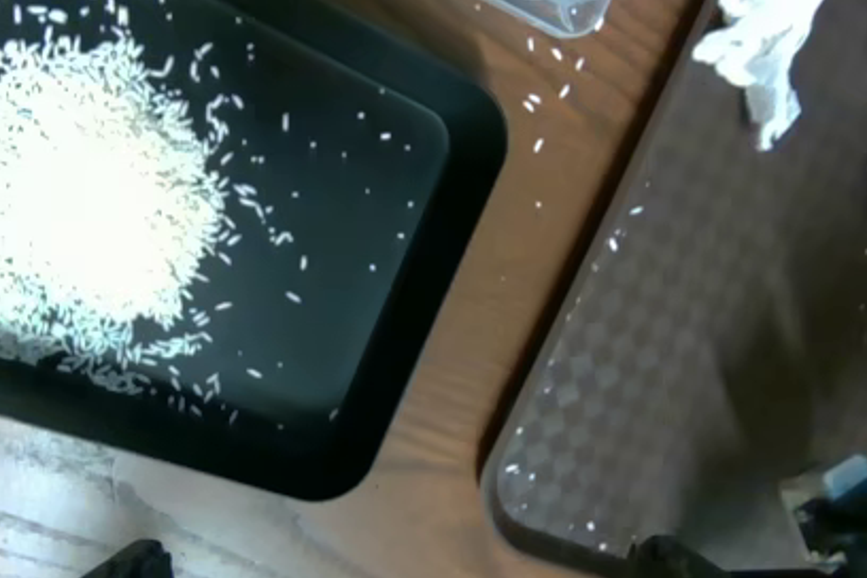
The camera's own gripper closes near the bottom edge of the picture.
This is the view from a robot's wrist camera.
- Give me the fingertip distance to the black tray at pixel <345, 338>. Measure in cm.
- 22.8 cm.
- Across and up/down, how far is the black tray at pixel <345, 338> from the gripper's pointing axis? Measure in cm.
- Left: 2.3 cm and down: 7.1 cm.
